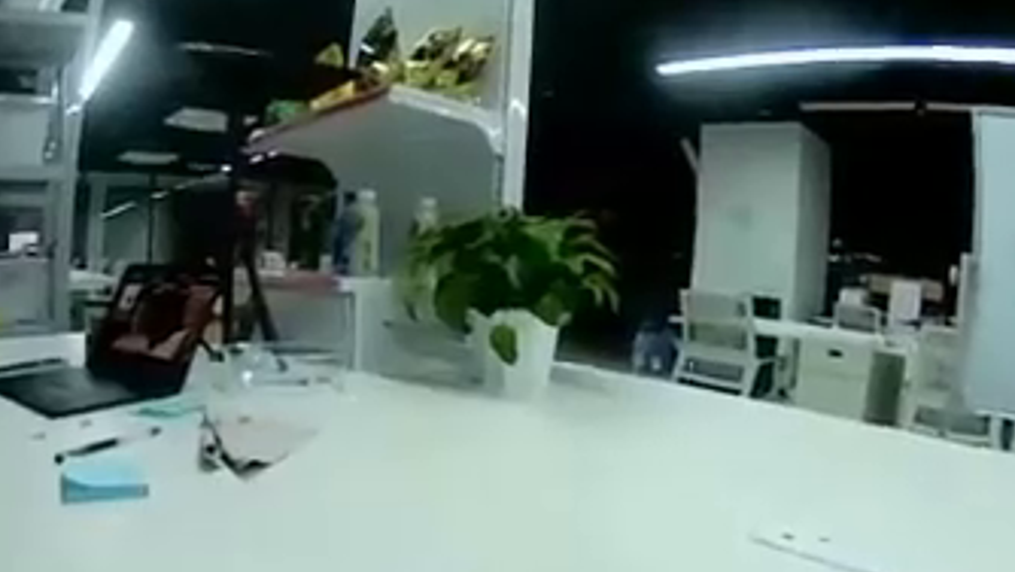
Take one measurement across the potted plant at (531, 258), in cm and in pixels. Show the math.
Real span ≈ 26.5 cm
Edge pixels: (460, 333), (572, 217)
Span in pixels = √((572 − 460)² + (333 − 217)²) = 161 px
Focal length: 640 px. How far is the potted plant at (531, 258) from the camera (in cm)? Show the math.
Depth = focal length × real span / span in pixels = 640 × 26.5 / 161 = 105.3 cm
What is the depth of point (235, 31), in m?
3.902
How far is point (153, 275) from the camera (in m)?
1.019
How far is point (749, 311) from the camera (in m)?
3.135
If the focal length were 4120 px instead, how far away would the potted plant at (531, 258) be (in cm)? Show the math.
Depth = focal length × real span / span in pixels = 4120 × 26.5 / 161 = 678.1 cm
